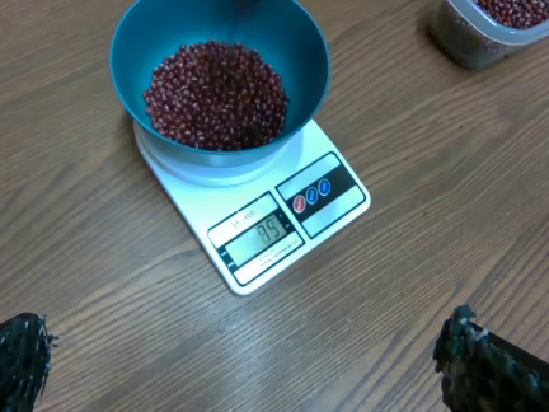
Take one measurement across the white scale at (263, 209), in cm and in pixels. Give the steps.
Physical span ≈ 15.0 cm
Edges: (183, 215), (316, 123)
Apparent span = √((316 - 183)² + (215 - 123)²) = 162 px
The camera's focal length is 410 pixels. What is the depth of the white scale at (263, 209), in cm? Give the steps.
Depth = focal length · physical span / apparent span = 410 · 15.0 / 162 = 38.0 cm
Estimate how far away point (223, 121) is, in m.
0.345
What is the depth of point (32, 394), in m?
0.092
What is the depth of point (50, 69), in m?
0.411
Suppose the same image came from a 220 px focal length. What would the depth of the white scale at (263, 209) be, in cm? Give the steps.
Depth = focal length · physical span / apparent span = 220 · 15.0 / 162 = 20.4 cm
